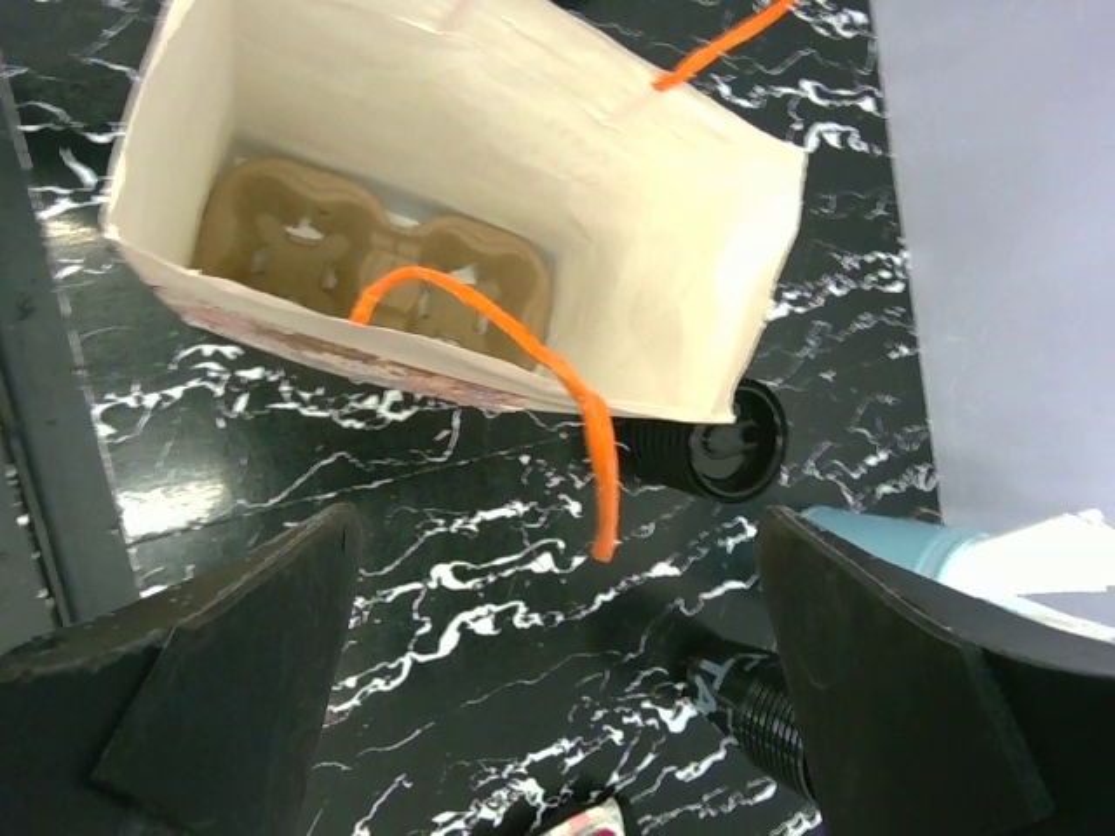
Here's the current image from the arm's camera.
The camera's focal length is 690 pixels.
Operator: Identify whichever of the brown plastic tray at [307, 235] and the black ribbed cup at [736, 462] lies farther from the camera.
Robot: The black ribbed cup.
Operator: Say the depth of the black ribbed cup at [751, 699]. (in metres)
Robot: About 0.487 meters.
